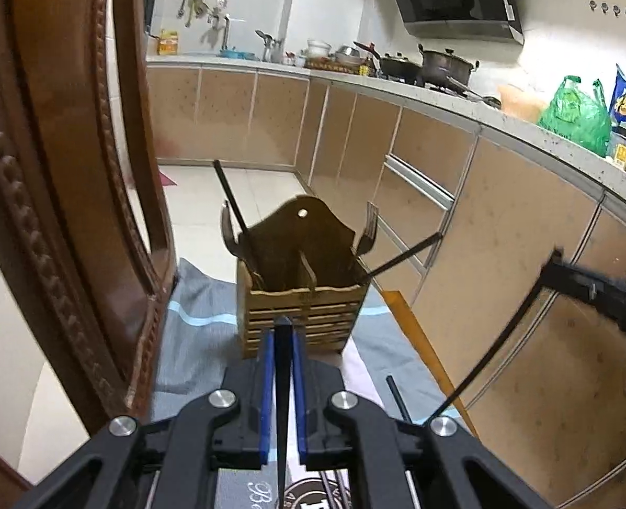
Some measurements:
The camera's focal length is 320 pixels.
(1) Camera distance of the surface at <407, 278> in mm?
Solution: 1072
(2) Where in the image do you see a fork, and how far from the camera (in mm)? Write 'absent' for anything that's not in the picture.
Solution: <368, 232>, 369 mm
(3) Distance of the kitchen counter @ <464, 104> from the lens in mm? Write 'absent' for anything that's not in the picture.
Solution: 750
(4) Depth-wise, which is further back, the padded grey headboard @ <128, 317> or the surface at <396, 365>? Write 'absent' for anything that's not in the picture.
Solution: absent
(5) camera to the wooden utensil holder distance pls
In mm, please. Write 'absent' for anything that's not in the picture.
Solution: 354
